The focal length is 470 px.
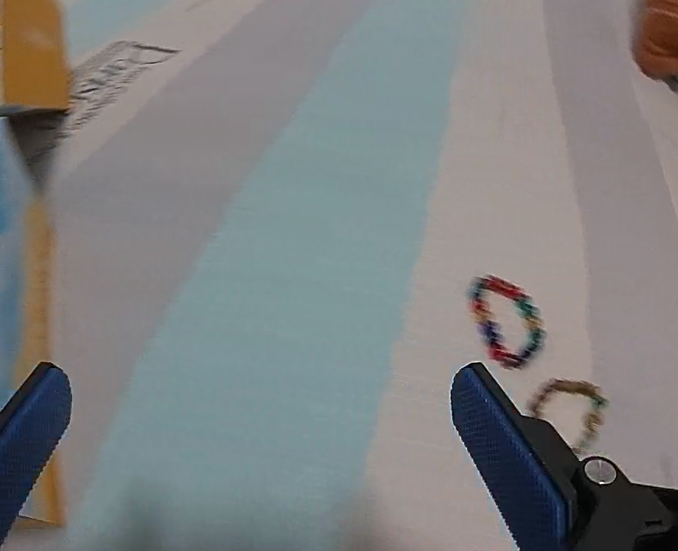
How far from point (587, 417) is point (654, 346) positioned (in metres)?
0.105

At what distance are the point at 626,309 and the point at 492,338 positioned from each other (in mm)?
140

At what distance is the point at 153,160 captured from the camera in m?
0.383

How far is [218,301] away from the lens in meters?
0.309

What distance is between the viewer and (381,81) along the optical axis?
500mm

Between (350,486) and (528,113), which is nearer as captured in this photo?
(350,486)

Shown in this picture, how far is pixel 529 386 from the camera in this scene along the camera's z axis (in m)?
0.296

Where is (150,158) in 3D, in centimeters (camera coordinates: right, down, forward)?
(-16.4, -10.2, 38.4)

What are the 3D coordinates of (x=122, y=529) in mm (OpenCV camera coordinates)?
(-114, 145, 217)

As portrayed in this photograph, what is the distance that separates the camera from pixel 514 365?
0.998ft

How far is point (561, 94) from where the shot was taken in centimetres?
54.3

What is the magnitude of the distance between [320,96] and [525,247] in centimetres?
25.7

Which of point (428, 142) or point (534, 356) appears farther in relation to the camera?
point (428, 142)

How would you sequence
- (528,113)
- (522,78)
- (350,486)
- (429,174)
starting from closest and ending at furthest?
(350,486), (429,174), (528,113), (522,78)

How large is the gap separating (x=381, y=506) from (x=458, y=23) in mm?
640

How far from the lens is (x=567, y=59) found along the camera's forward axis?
60.6 centimetres

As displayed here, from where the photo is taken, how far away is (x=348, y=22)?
58.4 cm

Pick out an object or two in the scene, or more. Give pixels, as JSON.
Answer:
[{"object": "multicoloured bead bracelet", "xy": [507, 319]}, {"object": "brownish bead bracelet", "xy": [573, 407]}]
